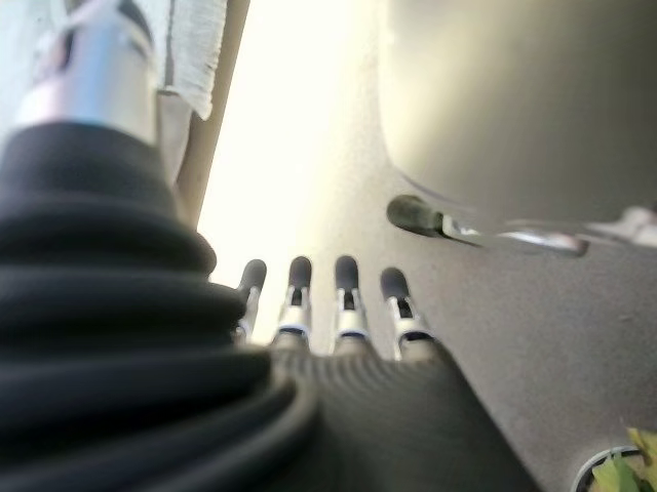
For this image, determine the depth of pixel (575, 349). Answer: Approx. 58.8 cm
How distant is pixel (575, 349) from pixel (446, 248)? Answer: Approx. 28.4 cm
Depth of pixel (324, 262) from the viewer? Answer: Approx. 63.0 cm
